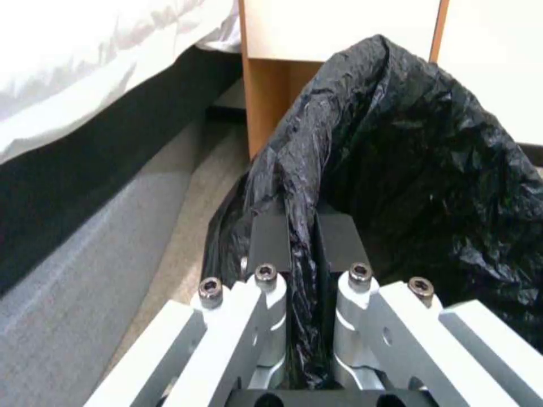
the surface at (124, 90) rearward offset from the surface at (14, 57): 0.125 m
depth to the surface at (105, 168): 0.422 m
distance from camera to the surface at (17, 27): 0.244 m
